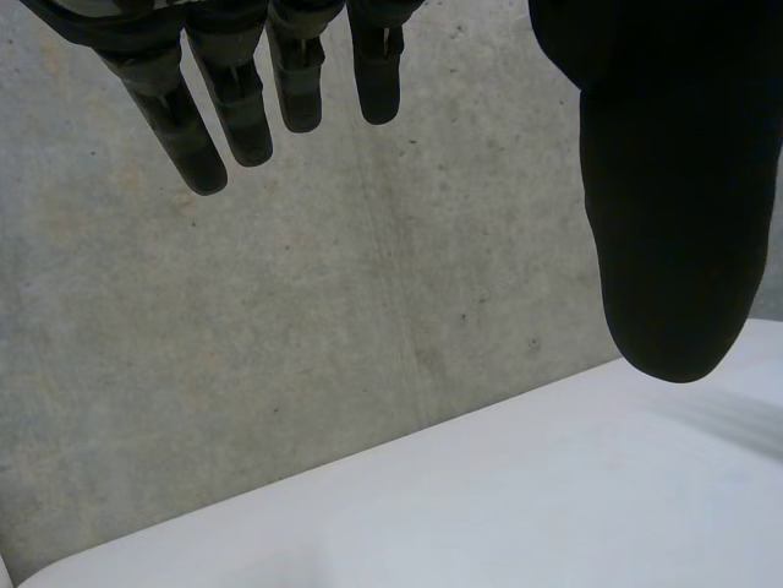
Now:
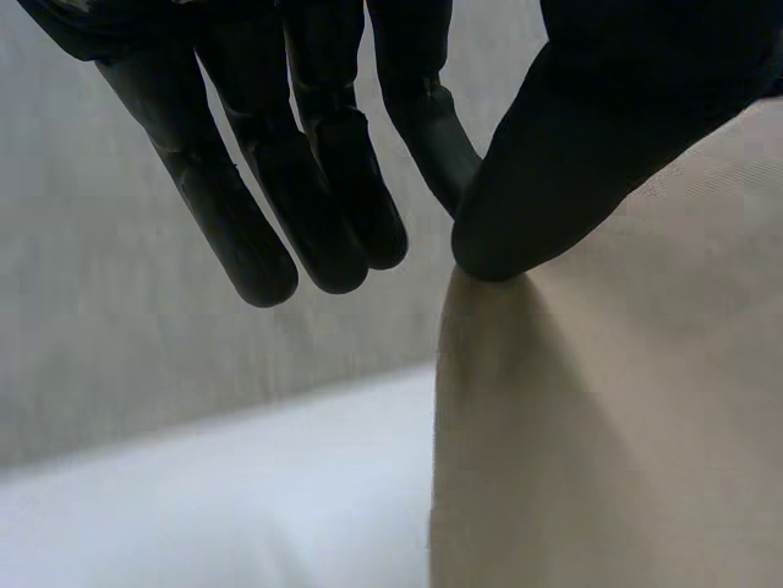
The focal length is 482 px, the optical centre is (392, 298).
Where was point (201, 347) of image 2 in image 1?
[368, 389]
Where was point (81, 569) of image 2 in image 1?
[334, 553]
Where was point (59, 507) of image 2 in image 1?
[300, 512]
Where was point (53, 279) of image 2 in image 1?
[268, 353]
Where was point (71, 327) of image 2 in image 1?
[282, 384]
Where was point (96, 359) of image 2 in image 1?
[300, 405]
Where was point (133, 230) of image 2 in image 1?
[315, 310]
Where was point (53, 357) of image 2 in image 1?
[273, 406]
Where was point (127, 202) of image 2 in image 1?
[309, 290]
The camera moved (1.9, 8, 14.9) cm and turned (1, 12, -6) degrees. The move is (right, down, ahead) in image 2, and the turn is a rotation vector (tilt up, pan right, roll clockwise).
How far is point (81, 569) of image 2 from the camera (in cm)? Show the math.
Match in image 1: (334, 553)
Lens distortion: small
Corrected for the turn = (334, 553) rotated by (-1, -12, 6) degrees = (197, 565)
Parallax in x = 197 - 81 = 116 px
Pixels from centre = 197 - 392 = -195 px
Depth = (focal length * move right - pixels from centre * move ahead) / parallax = (482 * 1.9 - (-195) * 14.9) / 116 = (915.8 - (-2905.5)) / 116 = 3821.3 / 116 = 32.9 cm
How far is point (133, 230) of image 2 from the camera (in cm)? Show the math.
Match in image 1: (315, 310)
Lens distortion: small
Corrected for the turn = (315, 310) rotated by (-1, -12, 6) degrees = (205, 305)
Parallax in y = 305 - 230 = 75 px
Pixels from centre = 305 - 298 = 7 px
Depth = (focal length * move down - pixels from centre * move ahead) / parallax = (482 * 8 - 7 * 14.9) / 75 = (3856 - 104.3) / 75 = 3751.7 / 75 = 50.0 cm
